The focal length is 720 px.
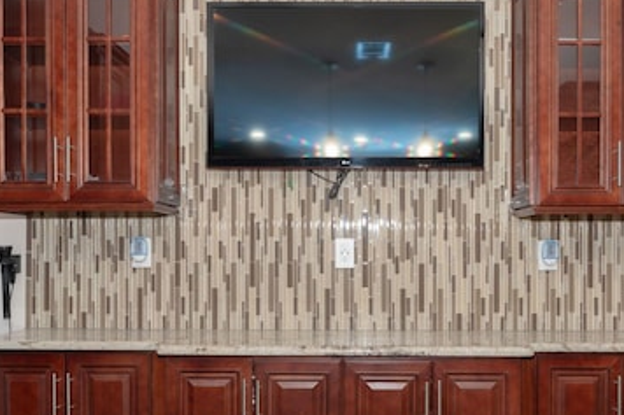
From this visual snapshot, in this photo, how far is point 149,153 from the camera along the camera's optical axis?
280 cm

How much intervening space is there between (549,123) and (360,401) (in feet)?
4.17

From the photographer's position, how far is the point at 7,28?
2.88 meters

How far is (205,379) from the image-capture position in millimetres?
2629

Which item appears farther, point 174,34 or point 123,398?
point 174,34

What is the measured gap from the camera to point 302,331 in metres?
3.06

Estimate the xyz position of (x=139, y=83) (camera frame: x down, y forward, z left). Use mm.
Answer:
(-471, 2816, 655)

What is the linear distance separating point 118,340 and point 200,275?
0.54 meters

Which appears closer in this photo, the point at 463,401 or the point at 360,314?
the point at 463,401

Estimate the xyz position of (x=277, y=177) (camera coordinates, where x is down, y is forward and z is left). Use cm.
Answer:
(-13, 316, 15)

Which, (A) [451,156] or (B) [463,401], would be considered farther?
(A) [451,156]

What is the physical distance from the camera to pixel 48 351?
2.70 metres

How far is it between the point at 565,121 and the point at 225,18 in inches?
57.5

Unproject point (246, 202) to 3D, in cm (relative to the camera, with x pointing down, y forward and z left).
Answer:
(-2, 317, 28)

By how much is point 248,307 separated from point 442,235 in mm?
906

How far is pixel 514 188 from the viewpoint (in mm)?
3049

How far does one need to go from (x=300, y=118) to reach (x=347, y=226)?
1.67ft

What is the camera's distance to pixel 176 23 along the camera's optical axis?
10.5ft

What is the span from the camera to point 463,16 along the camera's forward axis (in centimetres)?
302

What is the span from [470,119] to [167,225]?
4.53ft

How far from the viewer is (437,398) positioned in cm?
255
